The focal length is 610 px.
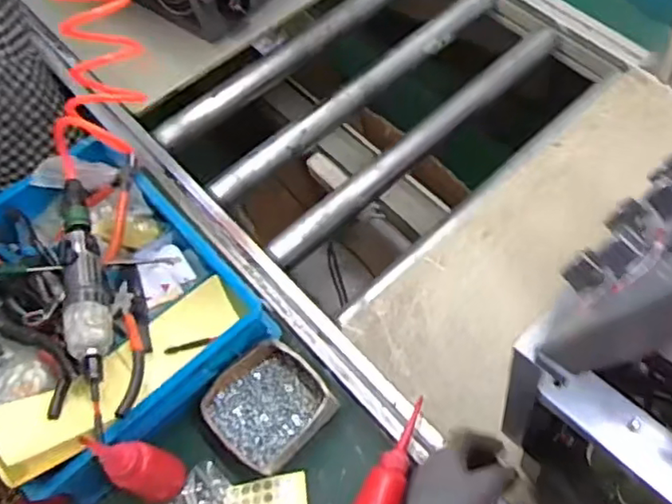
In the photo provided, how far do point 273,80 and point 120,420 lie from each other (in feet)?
2.069

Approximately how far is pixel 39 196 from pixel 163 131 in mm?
216

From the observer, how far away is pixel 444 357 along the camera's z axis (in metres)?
0.727

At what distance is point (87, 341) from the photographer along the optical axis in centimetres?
67.4

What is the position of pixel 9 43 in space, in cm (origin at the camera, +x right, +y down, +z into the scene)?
(-46.2, -30.7, 100.8)

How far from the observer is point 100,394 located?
0.669m

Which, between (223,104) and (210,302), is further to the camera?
(223,104)

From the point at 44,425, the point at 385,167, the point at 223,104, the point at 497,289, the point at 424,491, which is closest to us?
the point at 424,491

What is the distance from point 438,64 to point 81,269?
916 mm

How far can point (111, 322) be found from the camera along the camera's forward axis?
2.305ft

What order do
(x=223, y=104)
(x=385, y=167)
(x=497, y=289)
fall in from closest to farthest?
(x=497, y=289), (x=385, y=167), (x=223, y=104)

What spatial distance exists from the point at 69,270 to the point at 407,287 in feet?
1.235

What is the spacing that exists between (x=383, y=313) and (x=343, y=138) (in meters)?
0.523

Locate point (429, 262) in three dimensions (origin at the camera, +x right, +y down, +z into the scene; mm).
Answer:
(127, 14, 789)

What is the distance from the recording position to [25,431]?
2.176ft

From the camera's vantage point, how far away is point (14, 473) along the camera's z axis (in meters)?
0.630

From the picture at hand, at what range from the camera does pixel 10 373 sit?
0.714 m

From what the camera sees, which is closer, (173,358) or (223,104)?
(173,358)

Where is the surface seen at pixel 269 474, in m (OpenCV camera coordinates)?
(-0.063, 0.237, 0.678)

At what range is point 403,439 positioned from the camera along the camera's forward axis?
0.653 m

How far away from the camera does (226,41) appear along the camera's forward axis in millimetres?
1079

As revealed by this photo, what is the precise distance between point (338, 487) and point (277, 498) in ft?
0.211

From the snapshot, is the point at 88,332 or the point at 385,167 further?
the point at 385,167
